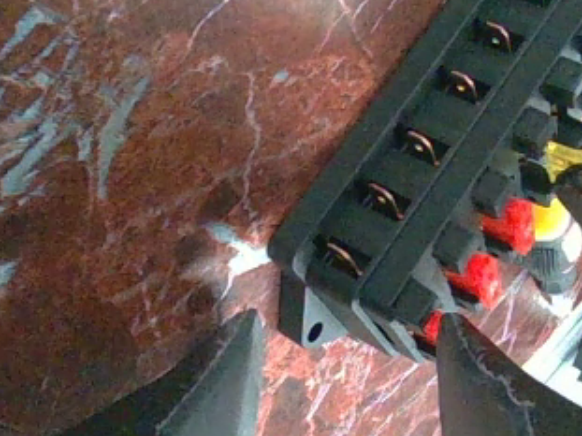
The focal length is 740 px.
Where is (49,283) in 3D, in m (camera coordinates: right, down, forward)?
(-0.036, 0.010, 0.114)

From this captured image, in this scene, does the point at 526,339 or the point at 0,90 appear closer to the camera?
the point at 0,90

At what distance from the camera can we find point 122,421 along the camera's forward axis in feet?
0.30

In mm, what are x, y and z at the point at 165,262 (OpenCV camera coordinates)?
(-22, 8, 132)

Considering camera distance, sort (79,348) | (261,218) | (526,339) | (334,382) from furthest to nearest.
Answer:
(526,339)
(334,382)
(261,218)
(79,348)

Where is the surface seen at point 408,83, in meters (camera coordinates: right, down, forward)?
(0.026, -0.029, 0.158)

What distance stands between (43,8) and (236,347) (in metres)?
0.06

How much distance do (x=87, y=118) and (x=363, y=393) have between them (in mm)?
145

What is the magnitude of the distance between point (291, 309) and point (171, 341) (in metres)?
0.03

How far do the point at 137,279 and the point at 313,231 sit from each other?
0.128 ft

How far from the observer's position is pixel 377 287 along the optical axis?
0.15 metres

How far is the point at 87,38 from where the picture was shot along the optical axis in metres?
0.10

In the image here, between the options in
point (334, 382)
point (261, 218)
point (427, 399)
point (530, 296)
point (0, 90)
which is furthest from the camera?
point (530, 296)

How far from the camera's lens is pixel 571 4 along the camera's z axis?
16.3 cm

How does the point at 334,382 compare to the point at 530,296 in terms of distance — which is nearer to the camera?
the point at 334,382

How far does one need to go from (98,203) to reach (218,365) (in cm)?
3.1

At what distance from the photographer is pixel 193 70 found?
0.12 meters

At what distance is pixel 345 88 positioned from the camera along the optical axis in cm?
15.0

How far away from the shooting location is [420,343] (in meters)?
0.16

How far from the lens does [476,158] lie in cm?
15.2

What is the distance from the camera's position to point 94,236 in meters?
0.12
